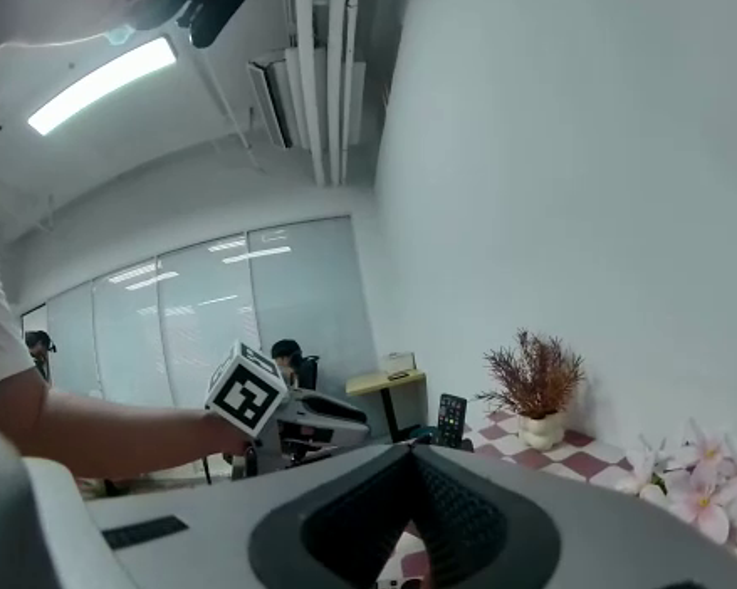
**depth of pixel (x=450, y=287)
(Unit: m)**
1.07 m

**How far does pixel (x=407, y=413) lie from the point of view of this shot? (Unit: m)**
2.16 m

**Is distance camera to pixel (x=339, y=183) smaller than 1 m? Write 1 for yes and 0 for no.**
0

**I'd like to know the distance between pixel (x=339, y=183) and pixel (x=420, y=329). (Unit: m)**
1.87 m

**Say the depth of pixel (x=470, y=269). (Unit: m)**
0.87 m

**Depth of pixel (x=420, y=329) from the viewer? (Unit: m)**
1.66 m

**closer one? pixel (x=533, y=267) / pixel (x=286, y=106)**
pixel (x=533, y=267)

